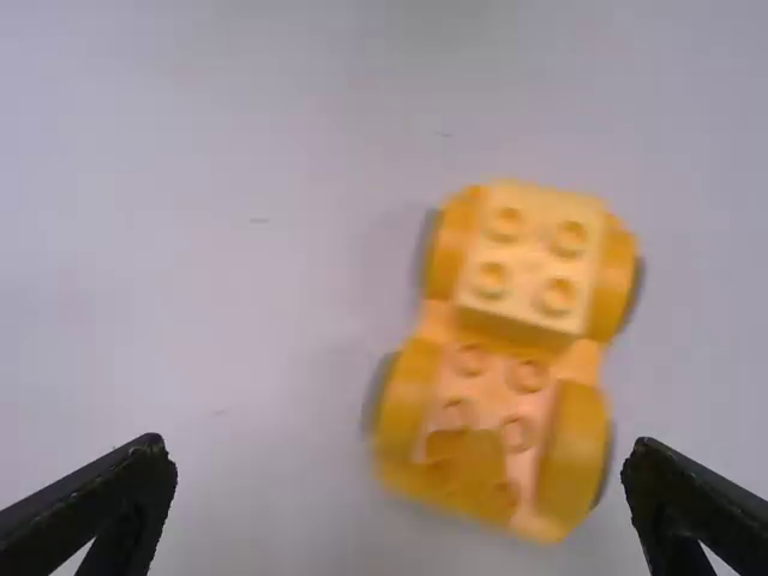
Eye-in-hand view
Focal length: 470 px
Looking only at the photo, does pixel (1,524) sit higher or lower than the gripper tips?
lower
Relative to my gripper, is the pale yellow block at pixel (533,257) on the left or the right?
right
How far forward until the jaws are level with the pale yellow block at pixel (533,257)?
about 4.3 cm
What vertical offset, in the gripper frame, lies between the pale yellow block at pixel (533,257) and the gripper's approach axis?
2.8 cm up
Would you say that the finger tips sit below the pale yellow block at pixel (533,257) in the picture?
yes
